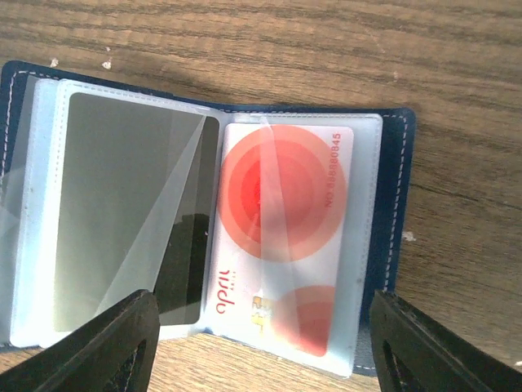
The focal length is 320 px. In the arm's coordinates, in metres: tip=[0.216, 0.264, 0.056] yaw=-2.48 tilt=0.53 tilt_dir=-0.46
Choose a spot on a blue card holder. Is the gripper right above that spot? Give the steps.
Blue card holder: at (20, 75)
Where the gripper would land: (282, 288)
Offset right in the picture ~ -0.082 m
Offset up in the picture ~ 0.075 m
Picture right, in the arm's axes = (cos(yaw), sin(yaw)) = (cos(-2.48), sin(-2.48)) = (-0.789, -0.614)
Picture up, in the arm's axes = (-sin(yaw), cos(yaw)) = (0.614, -0.789)
Move = offset right * picture right + offset up * picture up = -0.082 * (-0.789, -0.614) + 0.075 * (0.614, -0.789) = (0.111, -0.009) m
Target = tip + move = (0.216, 0.264) + (0.111, -0.009) = (0.327, 0.255) m
Distance to move = sqrt(0.111**2 + (-0.009)**2) = 0.111 m
Lined up (within 0.02 m)? 0.111 >= 0.02, so no
